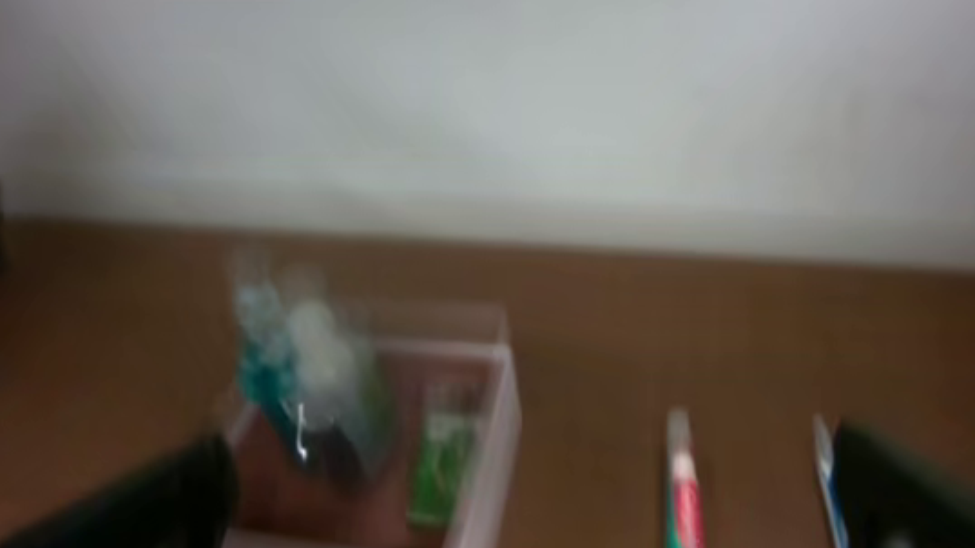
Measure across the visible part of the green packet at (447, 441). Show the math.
Real span: about 11.2 cm
Opposite edges: (434, 524), (456, 386)
Apparent span = sqrt((456 - 434)^2 + (524 - 386)^2) = 140 px
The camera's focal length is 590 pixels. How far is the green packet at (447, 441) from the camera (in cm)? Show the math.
Distance from the camera = focal length * real span / apparent span = 590 * 11.2 / 140 = 47.2 cm
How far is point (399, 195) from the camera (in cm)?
72.2
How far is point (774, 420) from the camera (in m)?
0.49
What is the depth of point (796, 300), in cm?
59.1
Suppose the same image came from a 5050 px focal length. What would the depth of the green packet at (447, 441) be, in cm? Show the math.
Distance from the camera = focal length * real span / apparent span = 5050 * 11.2 / 140 = 404.0 cm
